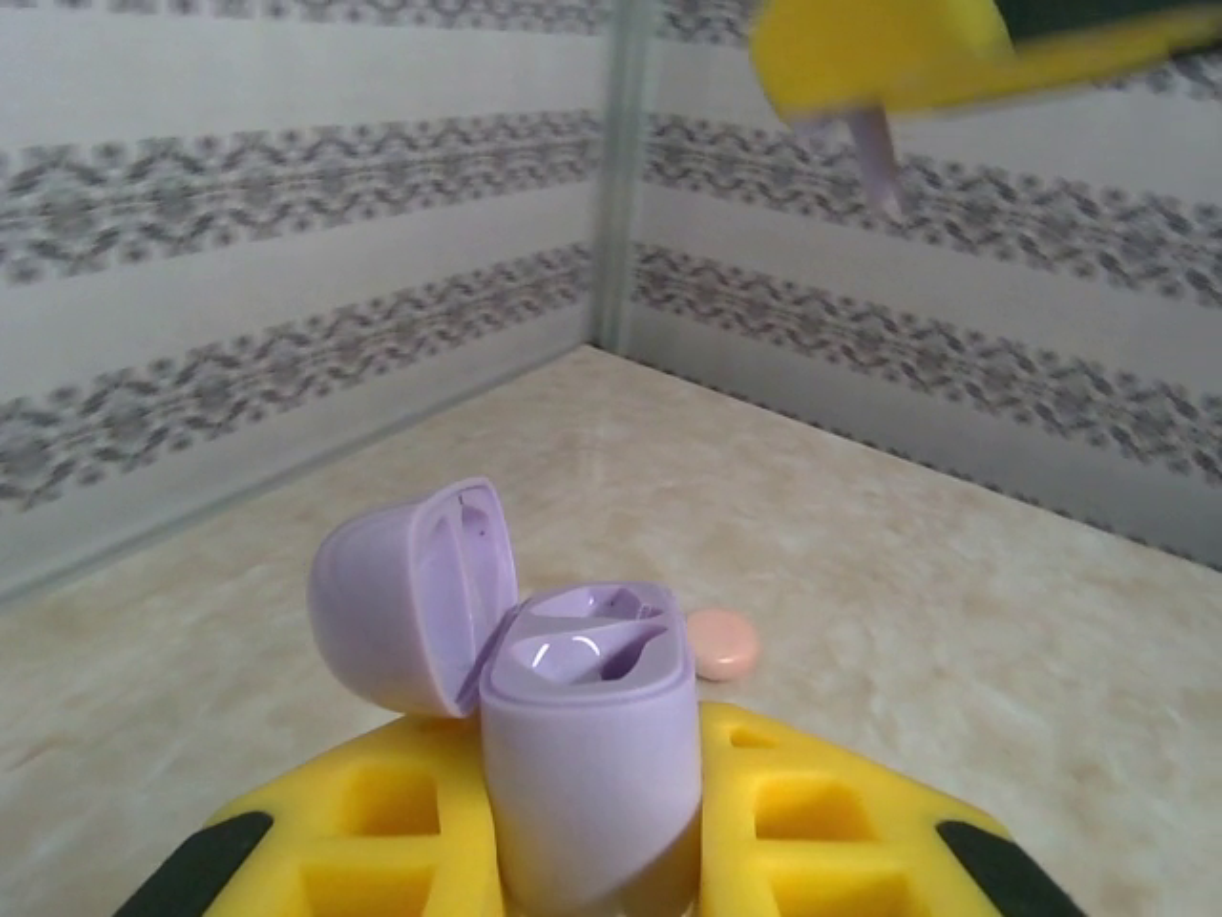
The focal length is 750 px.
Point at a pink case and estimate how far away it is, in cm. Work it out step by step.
Pixel: (722, 648)
Edges: (715, 608), (734, 678)
Span in pixels = √((734 − 715)² + (678 − 608)²) = 73 px
Actual span ≈ 4.3 cm
Depth = focal length × actual span ÷ span in pixels = 750 × 4.3 ÷ 73 = 44.2 cm
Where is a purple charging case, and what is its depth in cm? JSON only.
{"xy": [585, 765], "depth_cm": 6.1}
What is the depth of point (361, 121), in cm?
55.0
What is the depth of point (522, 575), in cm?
49.3
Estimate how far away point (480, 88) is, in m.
0.63
